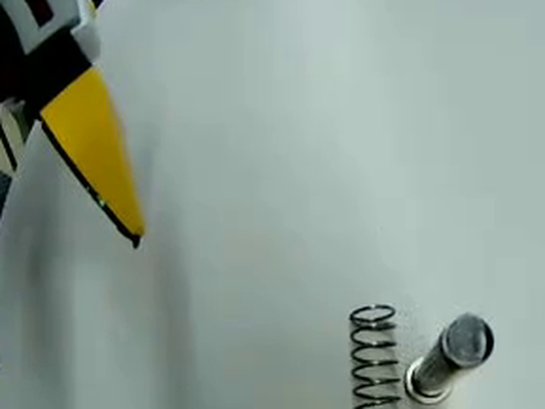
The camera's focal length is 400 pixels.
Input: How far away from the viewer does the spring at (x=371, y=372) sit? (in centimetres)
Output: Estimated at 12.3 cm.
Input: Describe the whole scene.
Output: A pale, plain surface fills most of the view. A yellow and black pointed gripper finger reaches in from the upper left, and a dark wire coil and a shiny cylindrical part with a collar are near the bottom right.
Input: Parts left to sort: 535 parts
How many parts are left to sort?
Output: There are 535 parts left to sort.
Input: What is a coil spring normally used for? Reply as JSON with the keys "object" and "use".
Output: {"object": "coil spring", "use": "storing energy and pushing or pulling parts back into place"}
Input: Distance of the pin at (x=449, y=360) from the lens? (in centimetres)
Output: The depth is 6.9 cm.
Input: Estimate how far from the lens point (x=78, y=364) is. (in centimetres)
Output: The camera is 14.7 cm from point (x=78, y=364).
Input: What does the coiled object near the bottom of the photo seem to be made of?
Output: It seems to be made of metal wire.
